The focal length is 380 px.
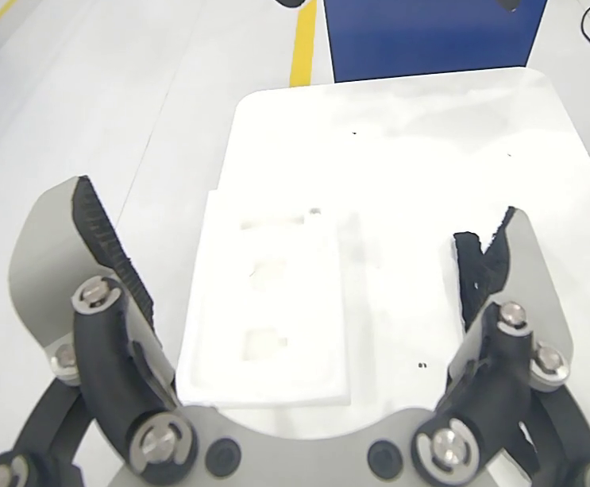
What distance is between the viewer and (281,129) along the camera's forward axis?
696 mm

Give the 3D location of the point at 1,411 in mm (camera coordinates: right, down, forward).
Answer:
(-865, 497, 1161)

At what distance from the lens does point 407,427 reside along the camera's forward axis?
0.216ft

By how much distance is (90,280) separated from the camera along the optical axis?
0.087 meters

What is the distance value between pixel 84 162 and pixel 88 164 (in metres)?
0.028

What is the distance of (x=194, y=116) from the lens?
1666 millimetres

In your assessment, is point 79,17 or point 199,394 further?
point 79,17

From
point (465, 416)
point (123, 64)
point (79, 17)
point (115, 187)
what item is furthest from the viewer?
point (79, 17)

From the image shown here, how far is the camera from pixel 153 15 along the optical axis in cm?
219.3

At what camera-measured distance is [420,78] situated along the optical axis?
696mm

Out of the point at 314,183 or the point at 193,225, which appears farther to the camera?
the point at 193,225

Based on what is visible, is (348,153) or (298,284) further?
(348,153)

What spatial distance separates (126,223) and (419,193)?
46.74 inches

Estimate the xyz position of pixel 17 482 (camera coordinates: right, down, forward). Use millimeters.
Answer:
(-48, 41, 68)

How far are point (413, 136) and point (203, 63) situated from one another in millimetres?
1574

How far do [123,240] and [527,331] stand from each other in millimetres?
1470

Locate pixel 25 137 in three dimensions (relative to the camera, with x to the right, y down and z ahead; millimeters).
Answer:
(-1339, -519, 1824)

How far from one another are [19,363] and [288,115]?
117.3cm

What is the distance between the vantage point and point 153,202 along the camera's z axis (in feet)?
4.787

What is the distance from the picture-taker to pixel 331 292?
0.486m

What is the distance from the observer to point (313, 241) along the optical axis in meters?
0.532

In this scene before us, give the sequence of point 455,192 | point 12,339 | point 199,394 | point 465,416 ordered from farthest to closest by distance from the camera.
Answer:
1. point 12,339
2. point 455,192
3. point 199,394
4. point 465,416

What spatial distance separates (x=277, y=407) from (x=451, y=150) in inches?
18.07
